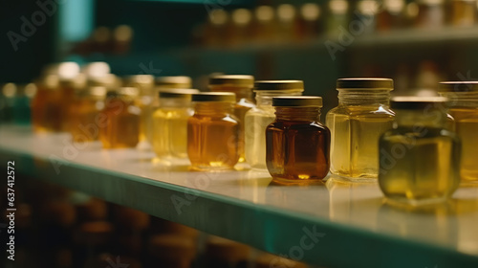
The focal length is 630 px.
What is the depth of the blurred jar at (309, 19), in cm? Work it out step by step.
Edge pixels: (310, 3), (312, 39)
Real span ~ 14.8 cm
Apparent span = sqrt((312 - 310)**2 + (39 - 3)**2) = 36 px
Distance from the camera = focal length * real span / apparent span = 630 * 14.8 / 36 = 259.0 cm
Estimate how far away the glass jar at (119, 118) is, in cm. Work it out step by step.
Edge pixels: (119, 88), (119, 148)
Real span ~ 12.7 cm
Apparent span = 148 - 88 = 60 px
Distance from the camera = focal length * real span / apparent span = 630 * 12.7 / 60 = 133.3 cm
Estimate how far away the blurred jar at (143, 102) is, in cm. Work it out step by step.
Edge pixels: (139, 74), (139, 149)
Real span ~ 16.6 cm
Apparent span = 149 - 74 = 75 px
Distance from the camera = focal length * real span / apparent span = 630 * 16.6 / 75 = 139.4 cm
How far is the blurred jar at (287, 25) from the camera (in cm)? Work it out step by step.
Edge pixels: (286, 3), (288, 41)
Real span ~ 16.1 cm
Apparent span = sqrt((288 - 286)**2 + (41 - 3)**2) = 38 px
Distance from the camera = focal length * real span / apparent span = 630 * 16.1 / 38 = 266.9 cm
